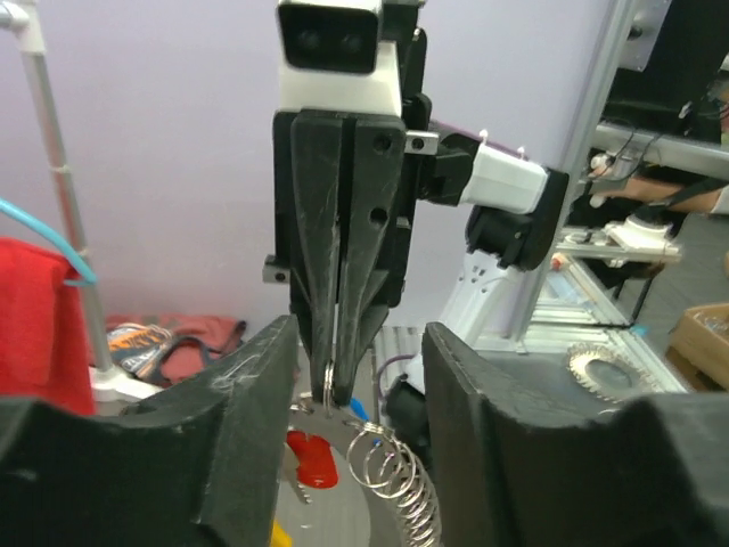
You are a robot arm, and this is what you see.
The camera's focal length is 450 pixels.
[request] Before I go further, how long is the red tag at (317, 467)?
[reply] 2.3 centimeters
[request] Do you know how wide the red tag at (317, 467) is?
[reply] 1.3 centimeters
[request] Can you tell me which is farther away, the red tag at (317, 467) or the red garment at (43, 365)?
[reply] The red garment
